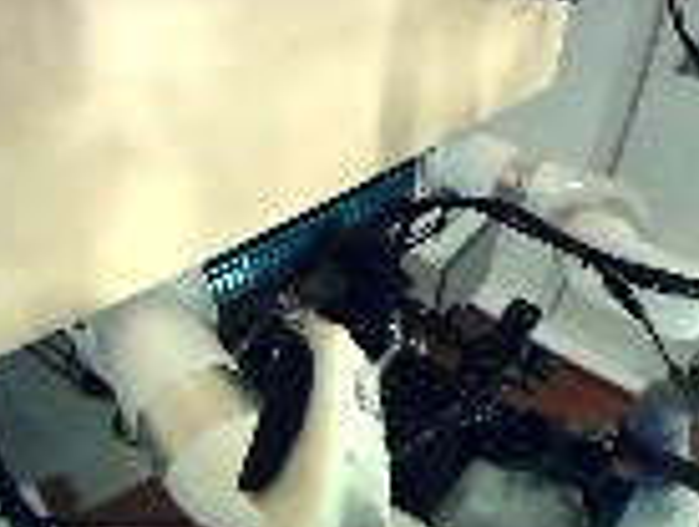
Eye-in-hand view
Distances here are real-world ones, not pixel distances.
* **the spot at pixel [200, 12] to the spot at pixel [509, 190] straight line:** 42 centimeters
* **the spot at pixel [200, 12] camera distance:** 19 centimeters
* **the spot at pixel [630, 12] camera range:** 75 centimeters
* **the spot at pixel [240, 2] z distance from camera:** 21 centimeters
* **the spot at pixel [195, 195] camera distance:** 28 centimeters
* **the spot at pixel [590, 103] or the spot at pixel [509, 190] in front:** The spot at pixel [509, 190]
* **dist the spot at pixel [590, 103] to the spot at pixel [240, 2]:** 121 centimeters
